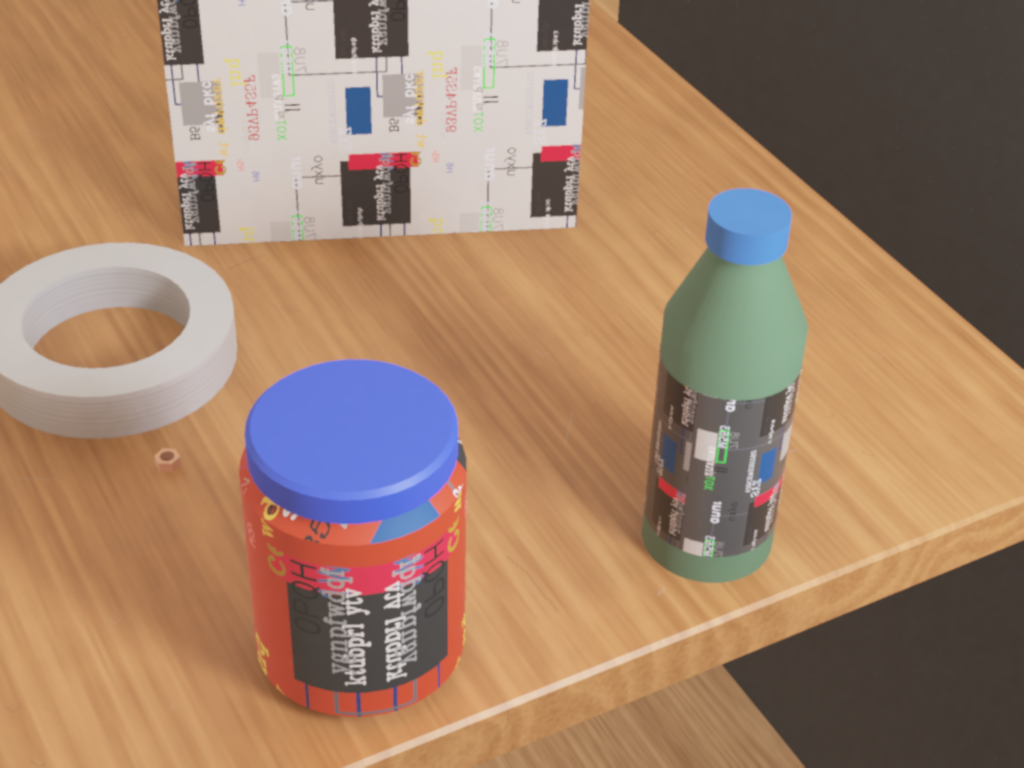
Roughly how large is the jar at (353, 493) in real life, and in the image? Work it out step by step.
Actual size ≈ 13.2 cm
Endpoints: (353, 359), (353, 716)
Size in the image = 716 - 359 = 357 px
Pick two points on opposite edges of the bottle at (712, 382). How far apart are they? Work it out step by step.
Actual size ≈ 5.3 cm
Endpoints: (657, 374), (796, 396)
Size in the image = sqrt((796 - 657)^2 + (396 - 374)^2) = 141 px
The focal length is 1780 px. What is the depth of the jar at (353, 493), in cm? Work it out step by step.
Distance = focal length * actual size / size in the image = 1780 * 13.2 / 357 = 65.8 cm
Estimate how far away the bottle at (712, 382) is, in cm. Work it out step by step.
Distance = focal length * actual size / size in the image = 1780 * 5.3 / 141 = 66.9 cm
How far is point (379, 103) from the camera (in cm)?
85.4
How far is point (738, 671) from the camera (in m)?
1.603
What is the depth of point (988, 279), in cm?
112.7
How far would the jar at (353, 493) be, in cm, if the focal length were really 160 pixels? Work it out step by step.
Distance = focal length * actual size / size in the image = 160 * 13.2 / 357 = 5.9 cm
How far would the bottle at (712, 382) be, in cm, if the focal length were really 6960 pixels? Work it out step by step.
Distance = focal length * actual size / size in the image = 6960 * 5.3 / 141 = 261.6 cm
